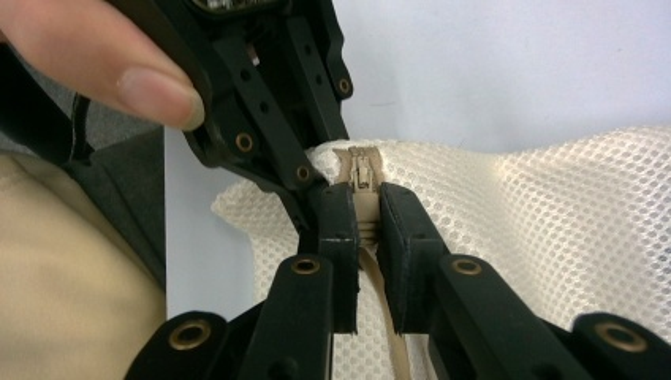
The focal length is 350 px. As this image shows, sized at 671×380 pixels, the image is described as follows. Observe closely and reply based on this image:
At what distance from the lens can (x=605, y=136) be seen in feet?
0.492

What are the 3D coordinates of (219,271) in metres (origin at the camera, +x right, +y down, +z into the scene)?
(-0.054, 0.038, 0.159)

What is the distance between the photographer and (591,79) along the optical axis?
7.58 inches

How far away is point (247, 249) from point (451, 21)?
176 millimetres

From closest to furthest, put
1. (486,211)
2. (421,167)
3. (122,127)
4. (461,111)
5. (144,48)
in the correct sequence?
(144,48)
(421,167)
(486,211)
(461,111)
(122,127)

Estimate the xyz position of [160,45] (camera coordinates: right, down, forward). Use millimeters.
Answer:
(-47, -39, 93)

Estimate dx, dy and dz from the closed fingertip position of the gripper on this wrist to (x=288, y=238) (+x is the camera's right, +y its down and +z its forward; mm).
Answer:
(-30, 15, 43)

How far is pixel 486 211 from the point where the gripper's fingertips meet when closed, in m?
0.063

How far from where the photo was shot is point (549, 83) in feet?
0.629

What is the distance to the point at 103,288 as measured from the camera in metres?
0.197

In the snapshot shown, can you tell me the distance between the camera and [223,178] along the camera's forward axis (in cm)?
17.3

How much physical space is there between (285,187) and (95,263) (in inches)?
6.09

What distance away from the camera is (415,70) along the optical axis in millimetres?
193

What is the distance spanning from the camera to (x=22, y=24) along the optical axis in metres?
0.081

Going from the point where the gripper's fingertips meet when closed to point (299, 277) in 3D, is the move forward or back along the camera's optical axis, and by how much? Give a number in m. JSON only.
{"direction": "back", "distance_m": 0.048}

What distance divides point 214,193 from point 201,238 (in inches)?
0.88

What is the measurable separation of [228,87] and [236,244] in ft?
0.281

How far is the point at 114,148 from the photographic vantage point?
0.277 m

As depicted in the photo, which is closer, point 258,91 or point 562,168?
point 258,91

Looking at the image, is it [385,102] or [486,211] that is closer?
[486,211]

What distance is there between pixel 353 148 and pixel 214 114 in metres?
0.041

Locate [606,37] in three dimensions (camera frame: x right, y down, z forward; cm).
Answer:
(16.1, -9.0, 20.3)

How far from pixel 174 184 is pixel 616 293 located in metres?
0.205

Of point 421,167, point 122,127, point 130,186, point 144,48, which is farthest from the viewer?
point 122,127

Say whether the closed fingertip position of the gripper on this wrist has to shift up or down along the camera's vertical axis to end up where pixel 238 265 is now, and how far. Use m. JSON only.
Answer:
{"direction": "down", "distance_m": 0.028}

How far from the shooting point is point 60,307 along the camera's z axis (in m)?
0.184

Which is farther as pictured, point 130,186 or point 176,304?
point 130,186
